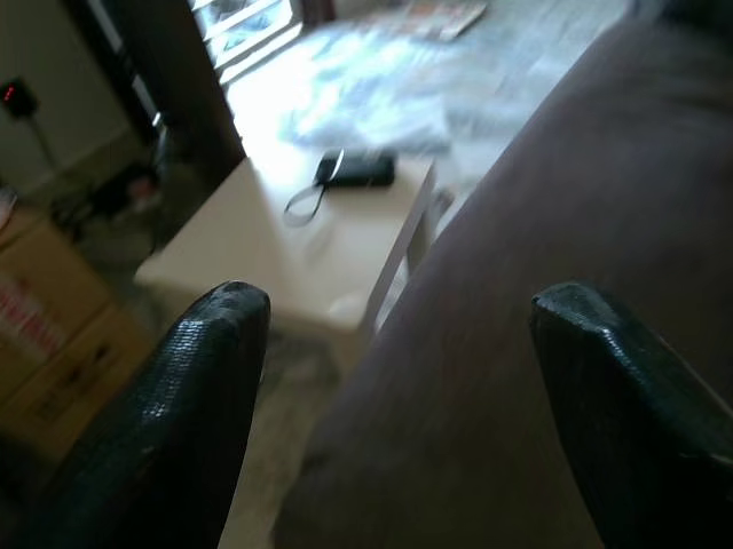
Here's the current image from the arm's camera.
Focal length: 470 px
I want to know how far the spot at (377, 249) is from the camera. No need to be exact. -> 68 cm
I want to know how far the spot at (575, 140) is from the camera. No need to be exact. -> 39 cm
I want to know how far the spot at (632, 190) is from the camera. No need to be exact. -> 32 cm
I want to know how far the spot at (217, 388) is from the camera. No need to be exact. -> 7 cm
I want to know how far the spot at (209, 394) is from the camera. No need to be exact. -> 7 cm
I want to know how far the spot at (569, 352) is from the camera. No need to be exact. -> 8 cm
